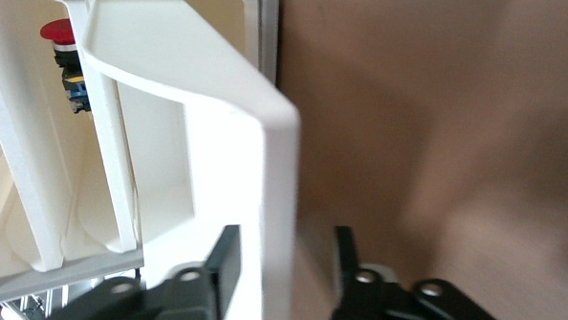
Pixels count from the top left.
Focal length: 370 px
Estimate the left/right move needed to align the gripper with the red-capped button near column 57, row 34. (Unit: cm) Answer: I'd say 19.0 centimetres left.
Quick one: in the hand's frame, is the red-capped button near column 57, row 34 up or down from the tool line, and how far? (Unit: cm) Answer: Move 11.7 centimetres up.
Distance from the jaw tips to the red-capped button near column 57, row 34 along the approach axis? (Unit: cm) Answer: 13.9 centimetres along the approach axis.
